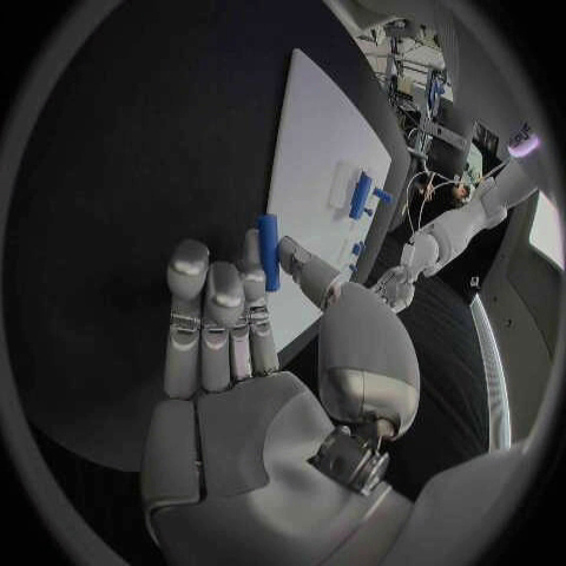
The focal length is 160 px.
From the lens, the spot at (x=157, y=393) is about 15.8 cm away.
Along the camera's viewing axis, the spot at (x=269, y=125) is 11.1 cm out.
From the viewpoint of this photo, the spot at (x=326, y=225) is 22.9 cm away.
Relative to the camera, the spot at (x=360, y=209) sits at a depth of 22.0 cm.
